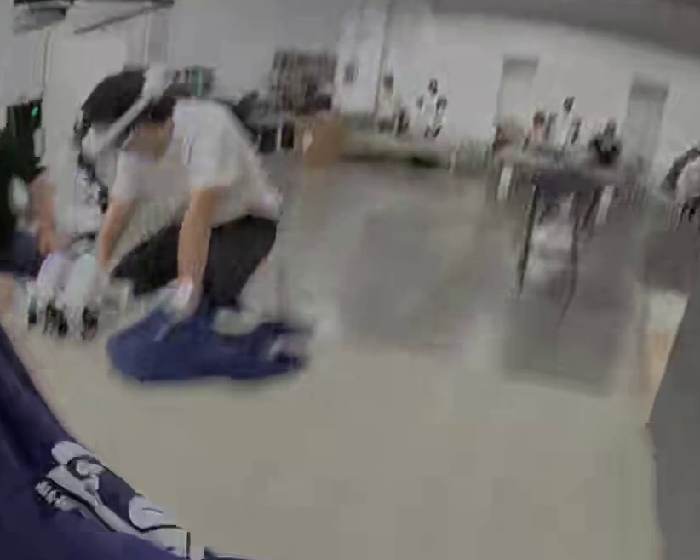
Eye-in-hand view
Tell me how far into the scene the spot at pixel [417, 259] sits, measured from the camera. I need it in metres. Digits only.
3.62

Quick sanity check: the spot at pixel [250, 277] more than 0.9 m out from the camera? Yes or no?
yes

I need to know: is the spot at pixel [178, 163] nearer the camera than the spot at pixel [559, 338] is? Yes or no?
yes

